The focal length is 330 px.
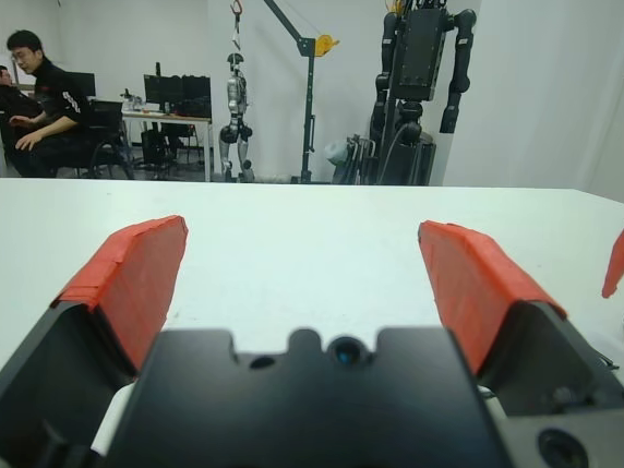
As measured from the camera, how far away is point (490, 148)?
6.687ft

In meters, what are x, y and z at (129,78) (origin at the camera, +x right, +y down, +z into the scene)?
(-1.686, -1.436, 3.083)

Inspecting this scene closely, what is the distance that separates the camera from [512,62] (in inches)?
73.82

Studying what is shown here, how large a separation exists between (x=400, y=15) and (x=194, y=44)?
2.240 metres

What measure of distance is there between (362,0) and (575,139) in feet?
5.123

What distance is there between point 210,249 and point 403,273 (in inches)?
9.34

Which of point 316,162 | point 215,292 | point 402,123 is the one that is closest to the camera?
point 215,292

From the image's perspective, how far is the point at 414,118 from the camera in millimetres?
1632

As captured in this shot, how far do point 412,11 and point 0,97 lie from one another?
2.458 metres

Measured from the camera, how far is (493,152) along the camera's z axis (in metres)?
2.042

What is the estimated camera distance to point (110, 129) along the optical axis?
2.183 m

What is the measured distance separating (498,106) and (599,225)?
1.683 m

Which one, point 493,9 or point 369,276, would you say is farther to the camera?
point 493,9

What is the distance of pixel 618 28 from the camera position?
1.789 metres

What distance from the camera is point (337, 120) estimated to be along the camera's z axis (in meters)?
2.458

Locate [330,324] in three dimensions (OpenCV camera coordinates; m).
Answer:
(0.015, 0.074, 0.265)

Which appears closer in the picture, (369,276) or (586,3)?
(369,276)

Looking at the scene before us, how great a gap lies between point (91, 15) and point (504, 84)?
3350 mm

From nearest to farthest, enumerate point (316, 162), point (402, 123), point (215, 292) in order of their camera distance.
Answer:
point (215, 292) < point (402, 123) < point (316, 162)

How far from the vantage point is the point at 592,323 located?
27.6cm

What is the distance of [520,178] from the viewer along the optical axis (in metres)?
2.084

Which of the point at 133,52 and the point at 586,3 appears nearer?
the point at 586,3

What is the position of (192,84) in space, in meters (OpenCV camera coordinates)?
(-0.939, -1.169, 2.640)
